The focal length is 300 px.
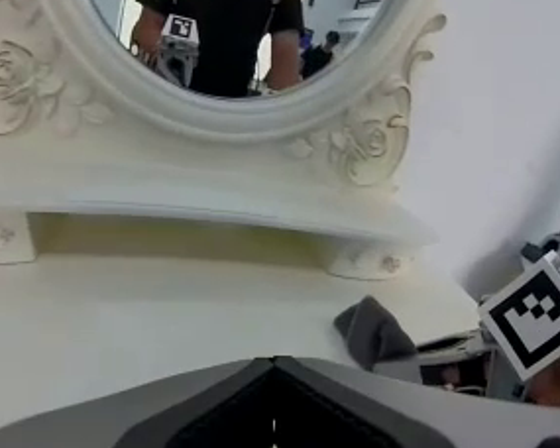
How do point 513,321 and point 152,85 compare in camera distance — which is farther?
point 152,85

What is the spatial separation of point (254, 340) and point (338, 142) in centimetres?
31.0

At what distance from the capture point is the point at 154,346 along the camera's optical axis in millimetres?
252

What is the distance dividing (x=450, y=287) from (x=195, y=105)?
529 millimetres

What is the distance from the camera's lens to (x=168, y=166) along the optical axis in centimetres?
37.6

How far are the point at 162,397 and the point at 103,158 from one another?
35.0cm

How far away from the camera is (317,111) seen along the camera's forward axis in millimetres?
391

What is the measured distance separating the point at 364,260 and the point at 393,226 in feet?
0.222

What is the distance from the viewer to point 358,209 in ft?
1.462

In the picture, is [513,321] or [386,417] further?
[513,321]

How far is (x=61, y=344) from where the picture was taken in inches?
8.51

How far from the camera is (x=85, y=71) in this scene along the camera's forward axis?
271 millimetres

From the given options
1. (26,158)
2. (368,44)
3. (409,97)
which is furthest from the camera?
(409,97)

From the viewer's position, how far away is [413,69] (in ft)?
1.338

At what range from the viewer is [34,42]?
0.236 metres

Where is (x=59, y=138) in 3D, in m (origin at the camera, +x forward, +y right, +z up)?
(0.307, -0.271, 0.105)

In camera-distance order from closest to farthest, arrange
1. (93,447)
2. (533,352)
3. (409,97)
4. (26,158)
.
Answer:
(93,447)
(533,352)
(26,158)
(409,97)

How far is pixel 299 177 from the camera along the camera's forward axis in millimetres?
458

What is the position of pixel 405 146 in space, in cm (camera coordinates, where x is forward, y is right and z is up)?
(47.8, 21.5, 13.2)

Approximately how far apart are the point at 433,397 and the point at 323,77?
415 millimetres

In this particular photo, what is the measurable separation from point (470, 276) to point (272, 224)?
90.9 centimetres

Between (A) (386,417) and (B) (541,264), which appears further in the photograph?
(B) (541,264)

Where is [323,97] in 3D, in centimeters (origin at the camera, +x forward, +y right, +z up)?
(38.6, 6.0, 17.4)
